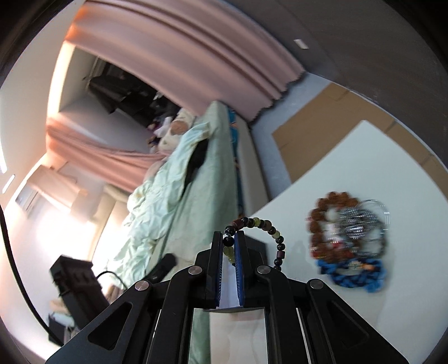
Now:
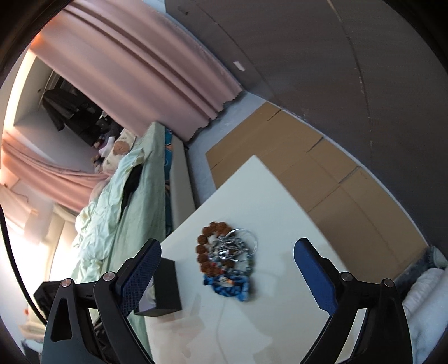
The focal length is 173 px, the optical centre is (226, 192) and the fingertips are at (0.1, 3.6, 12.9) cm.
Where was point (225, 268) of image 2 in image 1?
[357, 250]
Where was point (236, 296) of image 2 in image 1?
[366, 286]
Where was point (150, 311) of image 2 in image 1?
[229, 310]
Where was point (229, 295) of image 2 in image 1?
[355, 286]
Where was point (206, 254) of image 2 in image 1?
[320, 234]
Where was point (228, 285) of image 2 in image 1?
[356, 272]
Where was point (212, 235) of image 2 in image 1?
[330, 209]
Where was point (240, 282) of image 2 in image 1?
[378, 266]
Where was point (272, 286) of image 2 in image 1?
[411, 270]
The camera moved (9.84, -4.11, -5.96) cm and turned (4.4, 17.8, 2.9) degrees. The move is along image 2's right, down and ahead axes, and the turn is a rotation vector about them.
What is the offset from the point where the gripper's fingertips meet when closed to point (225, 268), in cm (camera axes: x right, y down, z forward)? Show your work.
Match in image 1: (357, 250)
Lens distortion: too large to triangulate
Depth ≈ 23.2 cm
Right of the camera ≈ -0.1 cm
Down from the camera ≈ 10.9 cm
From the fingertips = (right, down, depth) - fingertips = (-0.1, 10.9, 23.2) - (0.1, 3.6, 12.9) = (-0.2, 7.3, 10.3) cm
Between the fingers? no
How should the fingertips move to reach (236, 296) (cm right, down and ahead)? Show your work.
Match in image 1: (366, 286)
Lens distortion: too large to triangulate
Depth ≈ 21.3 cm
Right of the camera ≈ 1.5 cm
Down from the camera ≈ 14.6 cm
From the fingertips = (right, down, depth) - fingertips = (1.5, 14.6, 21.3) - (0.1, 3.6, 12.9) = (1.4, 11.0, 8.4) cm
Between the fingers? no
